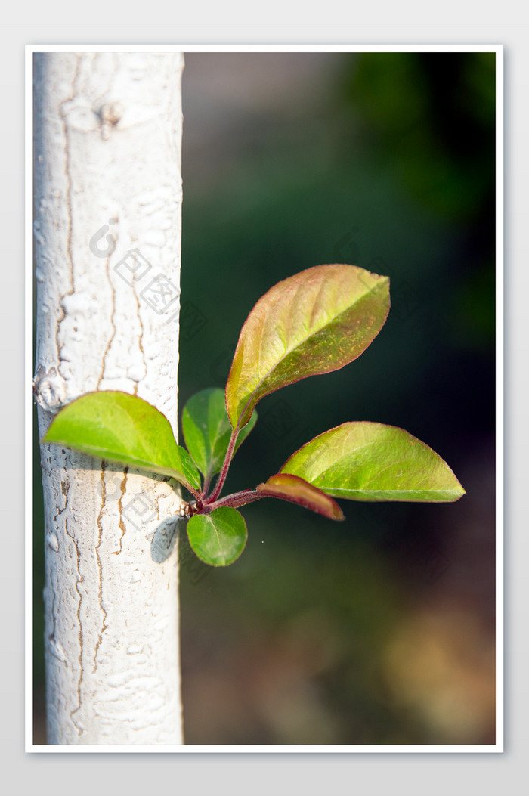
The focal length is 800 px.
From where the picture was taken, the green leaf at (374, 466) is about 24 cm away.
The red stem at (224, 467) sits 25 cm from the camera.
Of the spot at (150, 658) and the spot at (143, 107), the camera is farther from the spot at (150, 658).
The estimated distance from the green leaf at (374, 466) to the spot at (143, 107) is 12 cm.
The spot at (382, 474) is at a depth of 24 cm.
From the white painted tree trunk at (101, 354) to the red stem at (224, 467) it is 5 cm.
